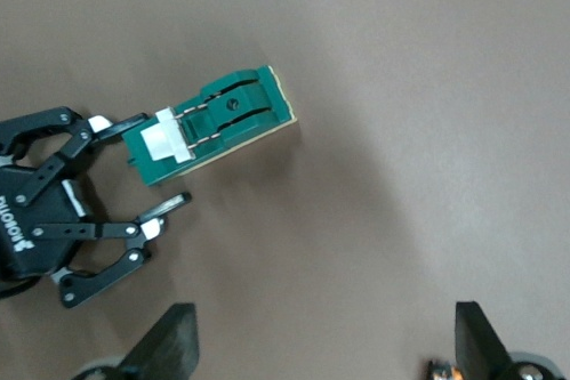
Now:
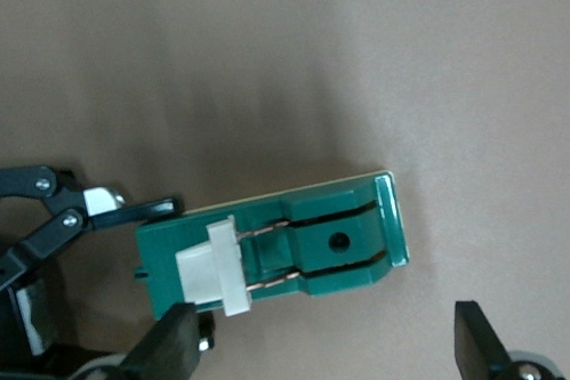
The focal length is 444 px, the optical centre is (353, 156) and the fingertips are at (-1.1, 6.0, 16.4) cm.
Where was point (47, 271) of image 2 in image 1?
[82, 180]
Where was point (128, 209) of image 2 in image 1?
[117, 125]
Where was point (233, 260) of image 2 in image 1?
[174, 129]
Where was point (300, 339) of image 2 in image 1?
[245, 192]
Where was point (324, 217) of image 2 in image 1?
[221, 91]
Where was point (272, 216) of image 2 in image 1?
[197, 104]
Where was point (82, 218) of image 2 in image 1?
[91, 134]
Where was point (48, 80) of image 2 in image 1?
[58, 64]
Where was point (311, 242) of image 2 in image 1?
[217, 109]
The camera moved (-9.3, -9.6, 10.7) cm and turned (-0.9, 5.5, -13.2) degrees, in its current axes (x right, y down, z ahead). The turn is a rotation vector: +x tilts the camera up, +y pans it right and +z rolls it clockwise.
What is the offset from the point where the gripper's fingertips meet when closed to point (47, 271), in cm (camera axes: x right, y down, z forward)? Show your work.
Match in image 1: (82, 180)
Lens distortion: small
Corrected for the turn = (82, 180) rotated by (0.9, -5.5, 13.2) degrees = (23, 103)
Disparity in y = 103 - 271 = -168 px
Pixels from centre = 103 - 156 = -53 px
Depth = (focal length × move down - pixels from centre × move ahead) / disparity = (444 × (-9.6) - (-53) × 10.7) / (-168) = (-4262.4 - (-567.1)) / (-168) = -3695.3 / (-168) = 22.0 cm
Right of the camera ≈ -15.4 cm
Down from the camera ≈ 5.7 cm
Offset = (right, down, depth) - fingertips = (-15.4, 5.7, 22.0) - (-1.1, 6.0, 16.4) = (-14.3, -0.3, 5.6) cm
Between the fingers? no
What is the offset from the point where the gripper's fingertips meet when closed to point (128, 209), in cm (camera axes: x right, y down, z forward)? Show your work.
Match in image 1: (117, 125)
Lens distortion: small
Corrected for the turn = (117, 125) rotated by (0.9, -5.5, 13.2) degrees = (74, 55)
Disparity in y = 55 - 209 = -154 px
Pixels from centre = 55 - 156 = -101 px
Depth = (focal length × move down - pixels from centre × move ahead) / disparity = (444 × (-9.6) - (-101) × 10.7) / (-154) = (-4262.4 - (-1080.7)) / (-154) = -3181.7 / (-154) = 20.7 cm
Right of the camera ≈ -10.7 cm
Down from the camera ≈ 2.5 cm
Offset = (right, down, depth) - fingertips = (-10.7, 2.5, 20.7) - (-1.1, 6.0, 16.4) = (-9.6, -3.5, 4.3) cm
Between the fingers? no
